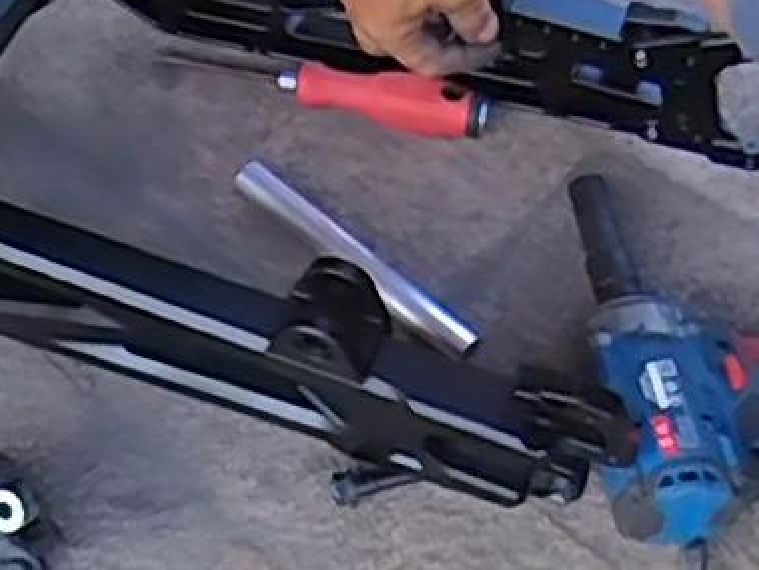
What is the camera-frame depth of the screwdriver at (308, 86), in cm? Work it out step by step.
Edge pixels: (161, 50), (486, 128)
True size parallel to the image plane ≈ 19.9 cm
Apparent size = √((486 - 161)² + (128 - 50)²) = 334 px
Focal length ≈ 1190 px
Depth = focal length × true size / apparent size = 1190 × 19.9 / 334 = 70.9 cm
